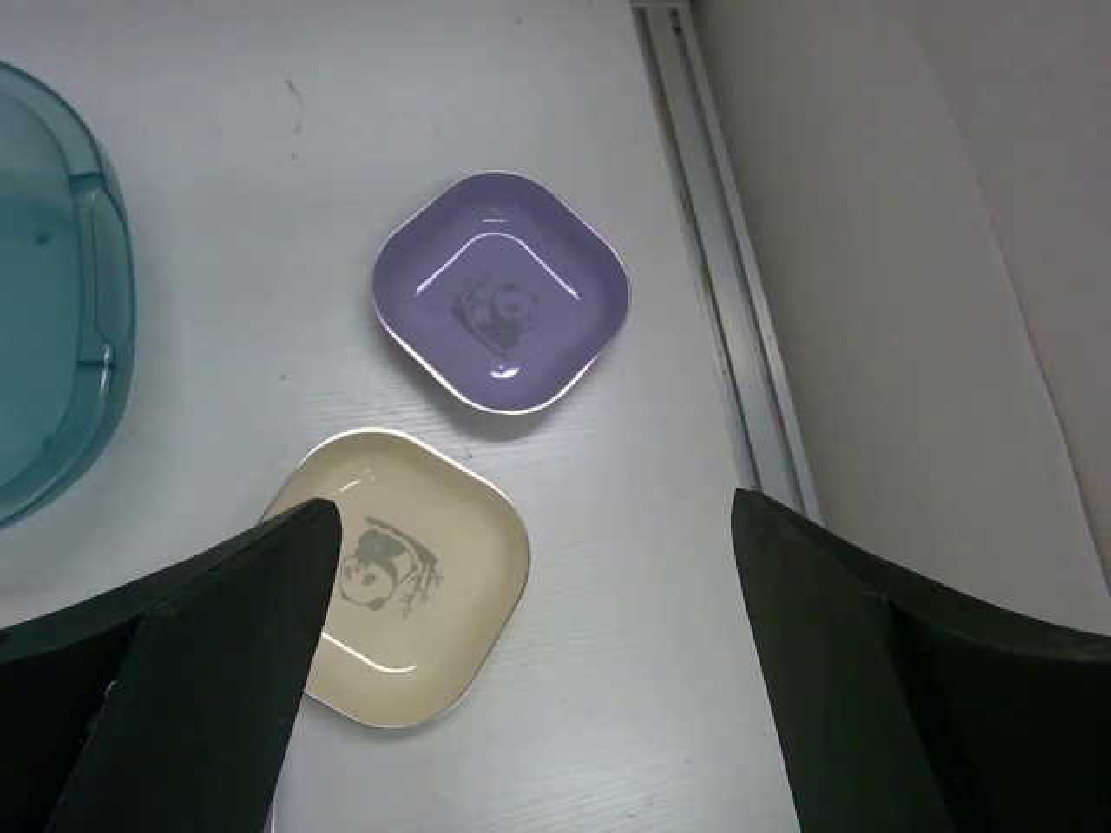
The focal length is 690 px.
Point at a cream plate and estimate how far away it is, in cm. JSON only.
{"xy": [408, 582], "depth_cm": 40.6}
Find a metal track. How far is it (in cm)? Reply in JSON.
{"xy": [721, 278], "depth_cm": 51.2}
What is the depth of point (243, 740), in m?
0.104
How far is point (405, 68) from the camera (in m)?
0.494
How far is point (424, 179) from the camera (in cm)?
47.5
